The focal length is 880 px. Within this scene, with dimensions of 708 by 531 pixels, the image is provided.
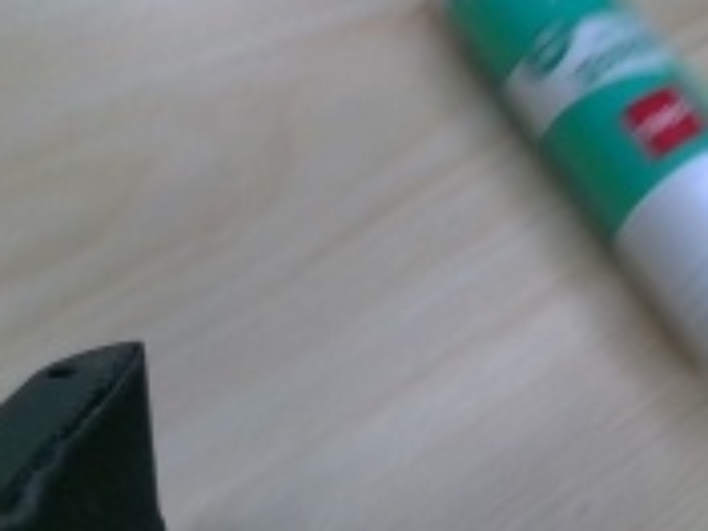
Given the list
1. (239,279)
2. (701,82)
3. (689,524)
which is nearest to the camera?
(689,524)

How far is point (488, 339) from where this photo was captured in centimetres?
14.2

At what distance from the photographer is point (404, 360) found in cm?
14.0

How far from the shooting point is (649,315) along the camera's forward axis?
145 mm

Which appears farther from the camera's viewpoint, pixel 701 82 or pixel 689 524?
pixel 701 82

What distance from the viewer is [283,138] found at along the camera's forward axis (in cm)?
16.3

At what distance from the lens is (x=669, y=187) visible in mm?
129

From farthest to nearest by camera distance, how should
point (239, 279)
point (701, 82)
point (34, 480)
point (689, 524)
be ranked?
point (701, 82), point (239, 279), point (689, 524), point (34, 480)

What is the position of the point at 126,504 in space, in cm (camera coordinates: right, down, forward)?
(-2.3, 2.4, 8.8)

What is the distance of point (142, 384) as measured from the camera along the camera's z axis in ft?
0.31

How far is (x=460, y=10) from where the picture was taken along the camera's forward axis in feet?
0.53

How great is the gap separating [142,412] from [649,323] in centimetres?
8.8

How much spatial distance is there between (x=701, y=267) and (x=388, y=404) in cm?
5.1

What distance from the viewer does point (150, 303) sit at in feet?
0.47

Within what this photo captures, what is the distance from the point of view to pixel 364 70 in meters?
0.17

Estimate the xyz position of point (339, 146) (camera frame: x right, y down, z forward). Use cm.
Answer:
(-0.2, -2.1, 16.3)

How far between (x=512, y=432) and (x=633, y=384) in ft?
0.07

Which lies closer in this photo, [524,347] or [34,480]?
[34,480]

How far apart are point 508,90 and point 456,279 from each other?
35 millimetres

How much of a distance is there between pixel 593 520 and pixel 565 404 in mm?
19

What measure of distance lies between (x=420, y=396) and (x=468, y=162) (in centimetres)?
4.8

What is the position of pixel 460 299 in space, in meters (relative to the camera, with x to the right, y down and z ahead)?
(0.018, 0.006, 0.146)

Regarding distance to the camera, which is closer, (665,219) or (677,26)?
(665,219)
